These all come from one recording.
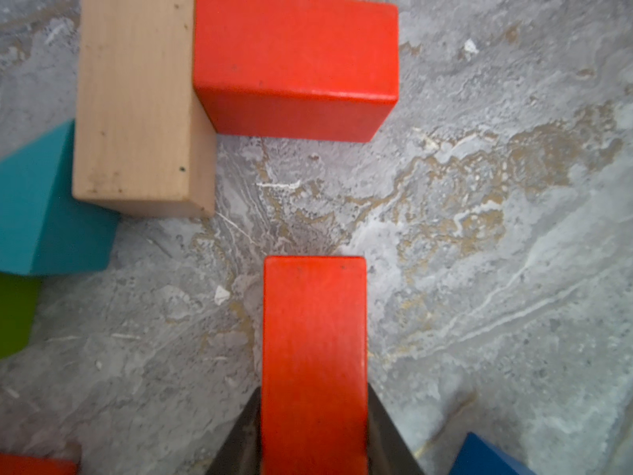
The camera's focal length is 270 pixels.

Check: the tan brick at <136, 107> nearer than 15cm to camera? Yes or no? Yes
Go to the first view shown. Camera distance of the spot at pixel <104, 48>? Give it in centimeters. 7.1cm
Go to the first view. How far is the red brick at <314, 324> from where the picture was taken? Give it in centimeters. 7.6cm
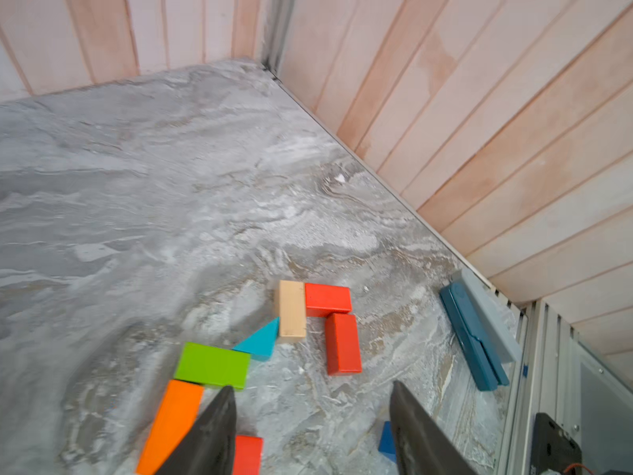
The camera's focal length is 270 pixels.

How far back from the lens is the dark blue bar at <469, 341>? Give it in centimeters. 37.5cm
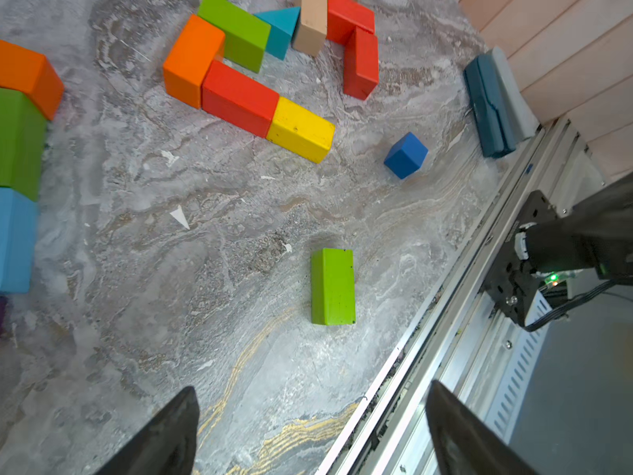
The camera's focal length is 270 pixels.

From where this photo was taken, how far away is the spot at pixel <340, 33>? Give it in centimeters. 31.2cm
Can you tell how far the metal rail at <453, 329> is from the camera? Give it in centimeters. 30.1cm
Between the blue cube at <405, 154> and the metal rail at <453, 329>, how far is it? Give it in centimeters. 19.0cm
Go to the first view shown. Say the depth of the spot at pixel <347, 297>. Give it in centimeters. 7.7cm
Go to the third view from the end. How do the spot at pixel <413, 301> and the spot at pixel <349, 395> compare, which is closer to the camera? The spot at pixel <349, 395>
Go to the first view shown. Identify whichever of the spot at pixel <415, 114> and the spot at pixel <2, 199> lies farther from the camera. The spot at pixel <415, 114>
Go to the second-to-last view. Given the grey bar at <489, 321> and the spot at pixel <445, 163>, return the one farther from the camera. The spot at pixel <445, 163>
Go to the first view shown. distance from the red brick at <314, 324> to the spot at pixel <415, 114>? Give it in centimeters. 8.9cm
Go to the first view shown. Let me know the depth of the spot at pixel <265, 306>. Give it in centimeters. 7.6cm
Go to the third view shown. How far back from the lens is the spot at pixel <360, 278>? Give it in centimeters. 26.7cm
